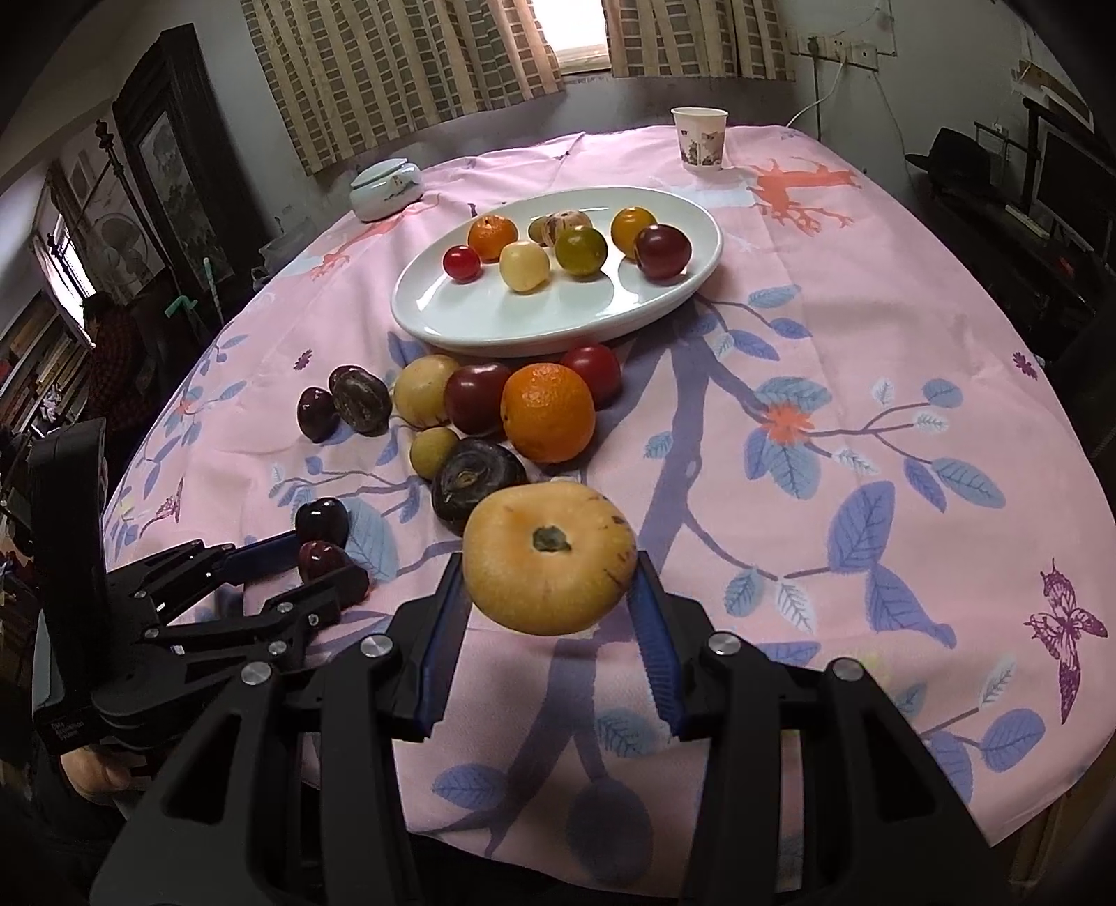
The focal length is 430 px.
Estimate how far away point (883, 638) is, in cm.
10.6
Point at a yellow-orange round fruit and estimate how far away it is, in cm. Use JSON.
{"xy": [548, 555], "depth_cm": 10.2}
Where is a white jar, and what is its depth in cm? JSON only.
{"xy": [381, 190], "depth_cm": 56.9}
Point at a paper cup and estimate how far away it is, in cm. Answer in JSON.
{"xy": [699, 127], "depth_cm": 38.1}
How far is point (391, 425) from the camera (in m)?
0.244
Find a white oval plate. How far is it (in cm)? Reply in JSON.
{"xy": [482, 319], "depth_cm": 29.5}
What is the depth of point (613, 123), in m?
0.940
